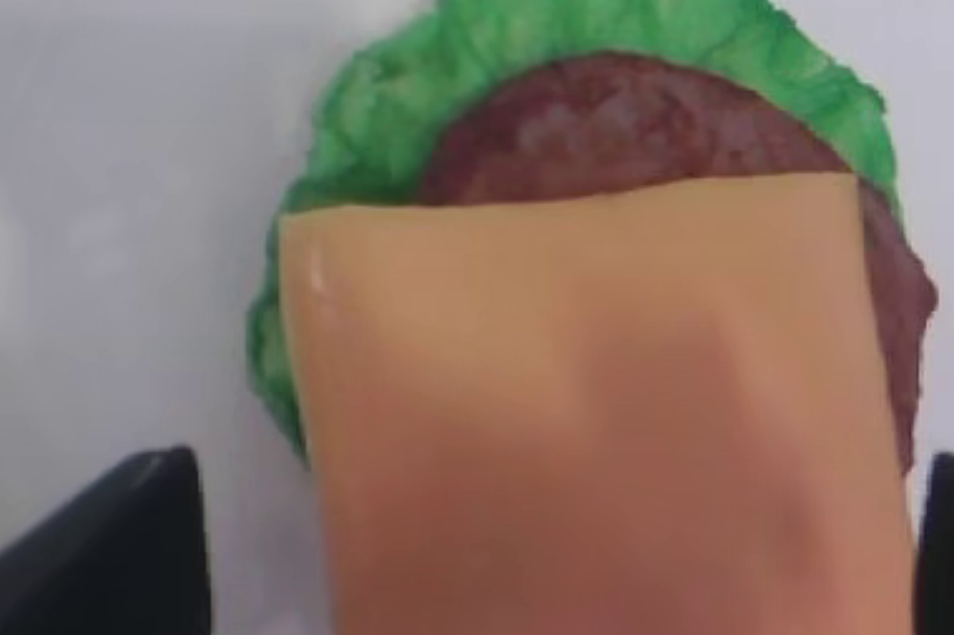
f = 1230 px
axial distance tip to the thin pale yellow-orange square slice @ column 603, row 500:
1.8 cm.
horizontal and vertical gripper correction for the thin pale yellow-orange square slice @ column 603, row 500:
0.5 cm to the right, 1.3 cm down.
